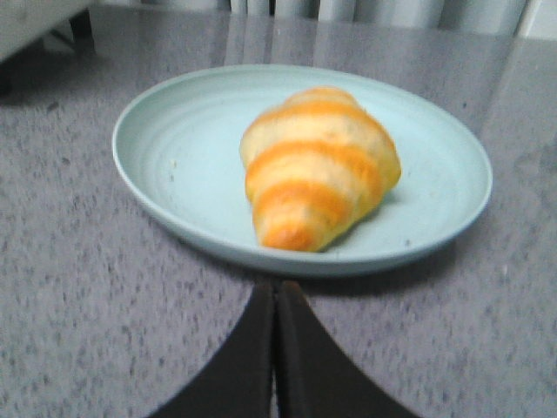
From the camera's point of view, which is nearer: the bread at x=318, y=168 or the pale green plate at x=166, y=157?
The bread.
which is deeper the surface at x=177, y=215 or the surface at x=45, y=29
The surface at x=45, y=29.
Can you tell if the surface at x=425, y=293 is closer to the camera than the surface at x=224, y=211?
Yes.
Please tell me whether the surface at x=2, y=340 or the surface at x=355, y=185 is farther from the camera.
The surface at x=355, y=185.
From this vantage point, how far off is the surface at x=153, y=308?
17.1 cm.
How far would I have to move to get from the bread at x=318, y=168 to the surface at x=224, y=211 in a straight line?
5.7 cm.
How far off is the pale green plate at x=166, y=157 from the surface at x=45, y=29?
17.1 cm.
